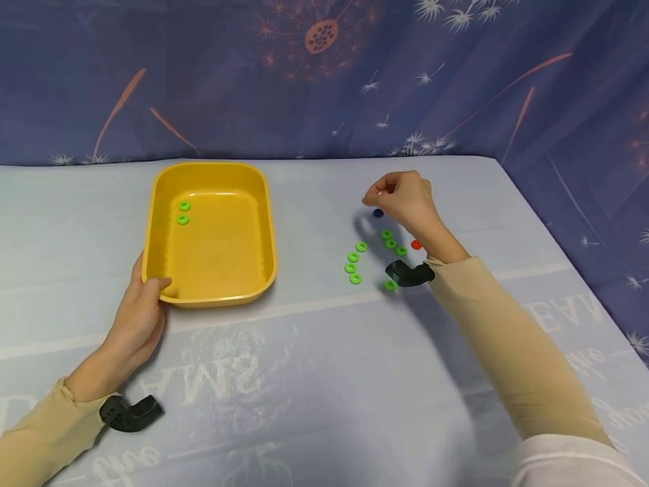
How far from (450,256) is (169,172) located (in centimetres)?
38.2

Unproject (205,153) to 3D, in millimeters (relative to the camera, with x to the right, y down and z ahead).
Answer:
(-211, -179, 537)

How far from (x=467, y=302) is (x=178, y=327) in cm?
34.0

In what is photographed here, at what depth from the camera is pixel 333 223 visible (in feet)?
1.881

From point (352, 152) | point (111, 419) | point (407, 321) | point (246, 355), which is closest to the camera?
point (111, 419)

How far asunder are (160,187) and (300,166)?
0.386 meters

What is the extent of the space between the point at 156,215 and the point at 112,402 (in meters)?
0.248

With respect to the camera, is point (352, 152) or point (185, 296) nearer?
point (185, 296)

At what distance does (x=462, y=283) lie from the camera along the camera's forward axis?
0.352 m

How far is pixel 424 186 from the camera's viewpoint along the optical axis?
418 mm

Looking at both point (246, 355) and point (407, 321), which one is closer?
point (246, 355)

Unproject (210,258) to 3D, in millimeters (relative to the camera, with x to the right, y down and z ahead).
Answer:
(-166, 24, 439)

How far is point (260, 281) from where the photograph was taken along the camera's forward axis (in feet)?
1.424

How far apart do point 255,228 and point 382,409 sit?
316mm

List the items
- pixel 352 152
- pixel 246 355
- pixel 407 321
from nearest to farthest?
pixel 246 355, pixel 407 321, pixel 352 152

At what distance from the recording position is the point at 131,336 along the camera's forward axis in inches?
11.57

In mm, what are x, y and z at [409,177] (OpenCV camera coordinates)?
(107, -93, 418)

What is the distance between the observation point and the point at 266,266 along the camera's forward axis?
45.0cm

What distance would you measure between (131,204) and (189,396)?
1.024 feet

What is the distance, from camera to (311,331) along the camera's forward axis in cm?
42.0

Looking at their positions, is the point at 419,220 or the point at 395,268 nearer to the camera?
the point at 419,220

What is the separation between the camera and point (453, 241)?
14.80 inches

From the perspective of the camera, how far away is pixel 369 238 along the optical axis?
0.521m
